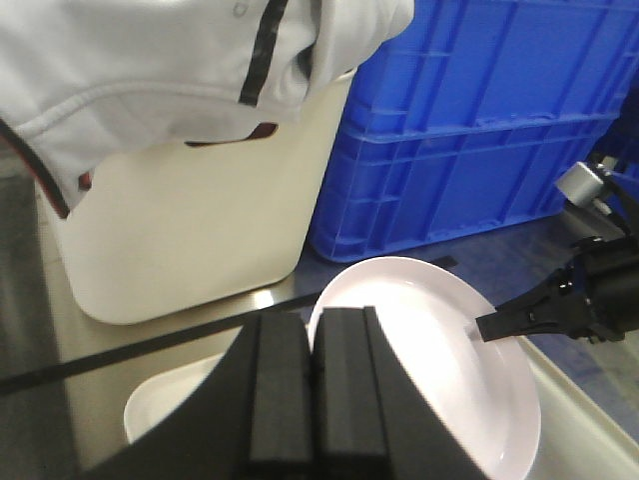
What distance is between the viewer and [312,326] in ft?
1.270

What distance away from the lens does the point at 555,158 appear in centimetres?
64.0

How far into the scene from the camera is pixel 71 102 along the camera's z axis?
0.219m

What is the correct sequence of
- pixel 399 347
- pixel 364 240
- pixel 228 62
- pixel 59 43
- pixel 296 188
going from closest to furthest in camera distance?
pixel 59 43
pixel 228 62
pixel 399 347
pixel 296 188
pixel 364 240

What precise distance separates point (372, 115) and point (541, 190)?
13.56 inches

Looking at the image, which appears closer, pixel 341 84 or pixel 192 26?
pixel 192 26

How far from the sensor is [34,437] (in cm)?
35.7

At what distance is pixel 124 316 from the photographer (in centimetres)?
42.8

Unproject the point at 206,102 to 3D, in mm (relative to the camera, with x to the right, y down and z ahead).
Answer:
(-53, -59, 248)

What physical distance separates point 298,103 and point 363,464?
8.82 inches

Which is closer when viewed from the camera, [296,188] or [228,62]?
[228,62]

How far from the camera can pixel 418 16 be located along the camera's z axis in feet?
1.316

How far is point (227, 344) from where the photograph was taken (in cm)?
44.6

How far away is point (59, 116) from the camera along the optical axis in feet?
0.717

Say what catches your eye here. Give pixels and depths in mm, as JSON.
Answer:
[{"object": "plate", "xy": [449, 380], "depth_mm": 386}]

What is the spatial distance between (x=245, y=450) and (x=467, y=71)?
0.463m

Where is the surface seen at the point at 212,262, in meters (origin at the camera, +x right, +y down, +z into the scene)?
(-0.089, 0.038, 0.439)

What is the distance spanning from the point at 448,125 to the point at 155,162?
0.996 ft
